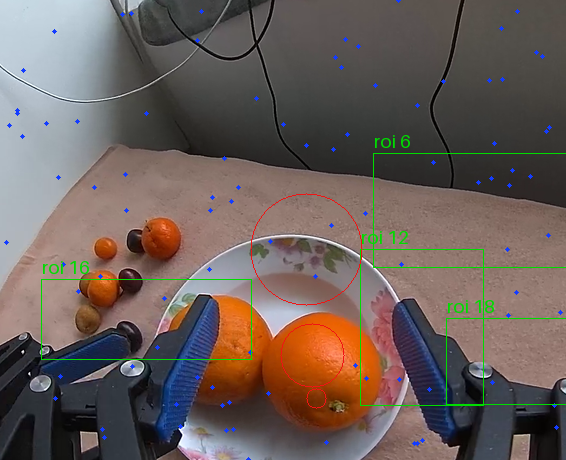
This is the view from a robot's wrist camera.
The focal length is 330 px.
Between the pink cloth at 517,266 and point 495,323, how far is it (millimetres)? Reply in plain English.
My estimate is 51 mm.

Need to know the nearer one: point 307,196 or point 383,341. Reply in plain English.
point 383,341

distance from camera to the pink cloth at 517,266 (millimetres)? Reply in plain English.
Close to 206 mm.

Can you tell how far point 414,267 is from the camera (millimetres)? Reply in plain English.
I'd say 237 mm.

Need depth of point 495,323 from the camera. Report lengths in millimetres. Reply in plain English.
It's about 189 mm away.

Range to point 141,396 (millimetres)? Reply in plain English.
I'd estimate 69 mm.

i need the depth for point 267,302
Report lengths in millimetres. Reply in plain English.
Close to 249 mm.

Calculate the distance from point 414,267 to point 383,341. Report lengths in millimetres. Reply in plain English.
72 mm

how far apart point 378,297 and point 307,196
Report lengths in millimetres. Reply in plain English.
About 138 mm, straight-line.

